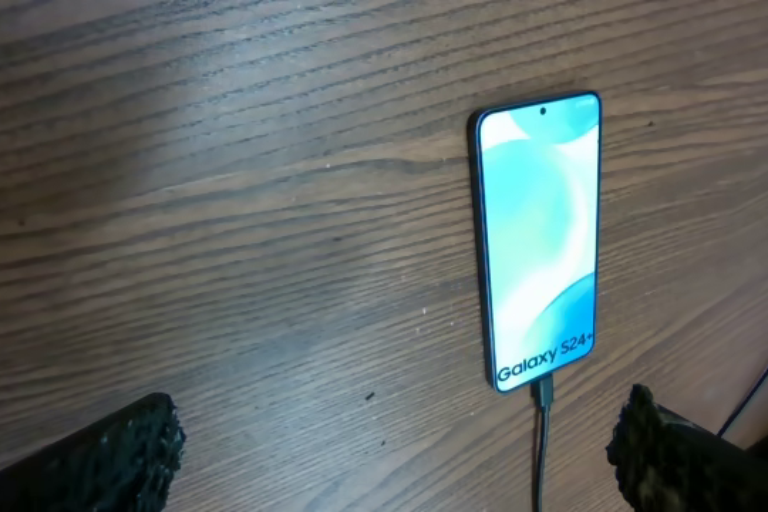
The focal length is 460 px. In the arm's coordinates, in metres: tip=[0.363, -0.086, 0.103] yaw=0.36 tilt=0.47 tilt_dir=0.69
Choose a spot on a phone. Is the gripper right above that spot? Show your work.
Phone: at (534, 137)
Spot straight below the gripper: (285, 263)
Error right in the image ≈ 0.117 m
Error up in the image ≈ 0.050 m
Image right, in the arm's axes = (cos(yaw), sin(yaw)) = (cos(0.36), sin(0.36)) = (0.936, 0.352)
Image up, in the arm's axes = (-sin(yaw), cos(yaw)) = (-0.352, 0.936)
Move = error right · image right + error up · image up = 0.117 · (0.936, 0.352) + 0.050 · (-0.352, 0.936) = (0.092, 0.088) m
New position = tip + move = (0.363, -0.086) + (0.092, 0.088) = (0.455, 0.002) m
Distance to move = √(0.092² + 0.088²) = 0.127 m
Lined up (within 0.02 m)? 0.127 ≥ 0.02, so no
